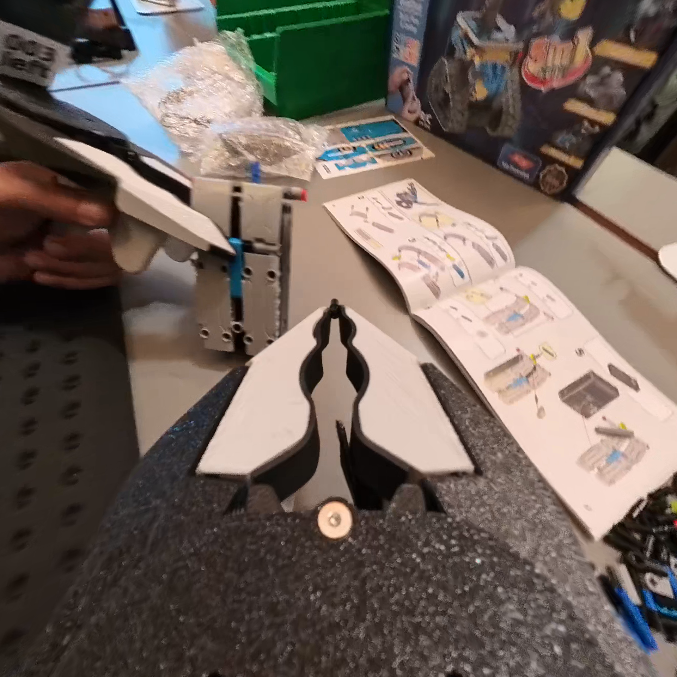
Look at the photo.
quick q: pixel <288, 254> under 4 in from the cam? Write 1 for yes and 0 for no. 0
Of pixel <573, 449> and pixel <93, 474>, which has the smaller depth? I'd say pixel <93, 474>.
What depth would a depth sensor at the camera report for pixel <213, 330>? Approximately 8.0 in.
In this picture, how far from the camera is pixel <437, 24>? Around 13.5 in.
between pixel <65, 280> and pixel <261, 388> which is further from camera It's pixel <65, 280>.
What's the distance between pixel <93, 474> and pixel <573, 449>? 12.0 in
Any idea how far pixel <437, 24> is from pixel <213, 330>? It comes to 17.8 in.
